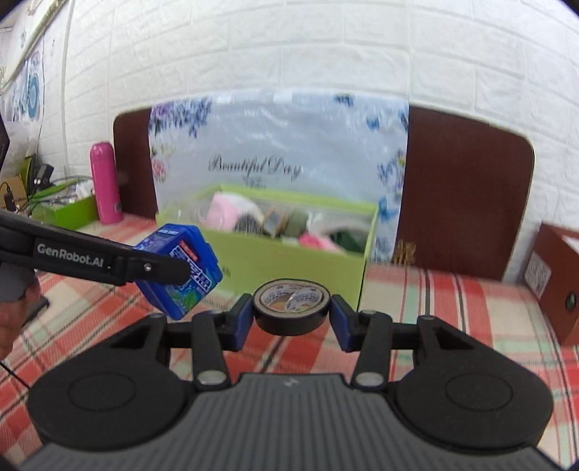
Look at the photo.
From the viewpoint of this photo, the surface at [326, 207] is 405 millimeters away.
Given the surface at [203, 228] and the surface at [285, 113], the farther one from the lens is the surface at [285, 113].
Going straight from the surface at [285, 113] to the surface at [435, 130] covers 221 millimeters.
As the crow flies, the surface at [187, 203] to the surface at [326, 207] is 214 millimeters.
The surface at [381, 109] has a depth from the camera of 328 millimeters.
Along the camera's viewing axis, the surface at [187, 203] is 391 millimeters out.
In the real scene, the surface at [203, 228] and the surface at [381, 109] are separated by 282 millimeters, point to point.
